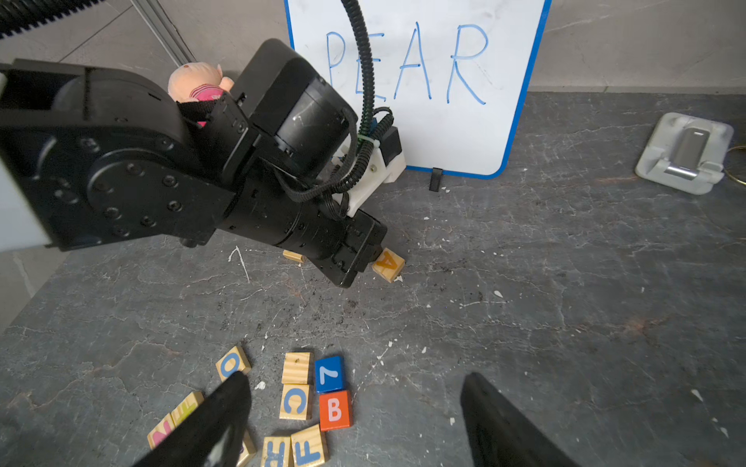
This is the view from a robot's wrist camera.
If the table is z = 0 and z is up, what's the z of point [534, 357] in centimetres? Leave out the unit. 0.0
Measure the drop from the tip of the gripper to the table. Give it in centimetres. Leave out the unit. 20.5
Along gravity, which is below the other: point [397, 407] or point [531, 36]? point [397, 407]
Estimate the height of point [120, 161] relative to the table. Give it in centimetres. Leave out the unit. 25.4
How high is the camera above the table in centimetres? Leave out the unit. 31.0
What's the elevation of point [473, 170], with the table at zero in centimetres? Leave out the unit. 2.8
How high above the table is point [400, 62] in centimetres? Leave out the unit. 13.1
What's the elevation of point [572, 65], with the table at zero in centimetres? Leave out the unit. 2.3
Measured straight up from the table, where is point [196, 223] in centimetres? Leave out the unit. 21.0
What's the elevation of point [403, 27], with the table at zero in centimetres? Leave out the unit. 15.9
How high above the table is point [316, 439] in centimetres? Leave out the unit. 1.5
